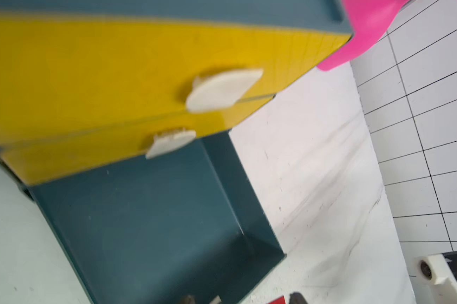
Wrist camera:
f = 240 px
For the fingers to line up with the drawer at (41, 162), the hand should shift 10.5 cm left.
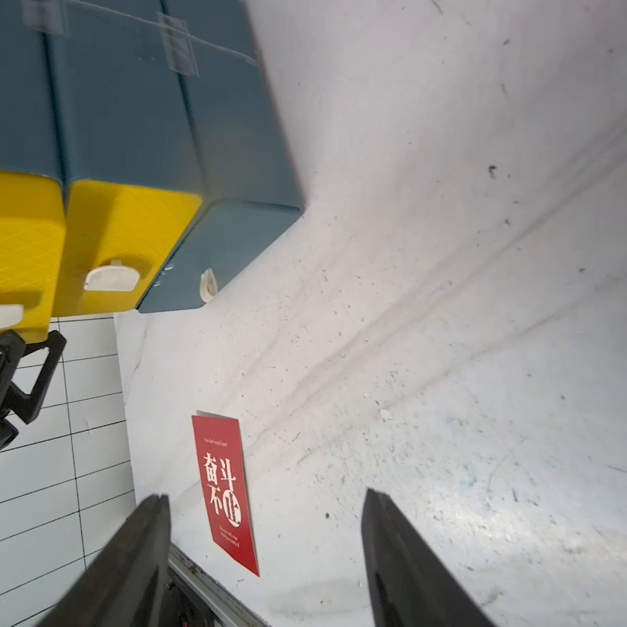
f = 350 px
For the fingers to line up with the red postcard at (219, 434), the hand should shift 5.1 cm left.
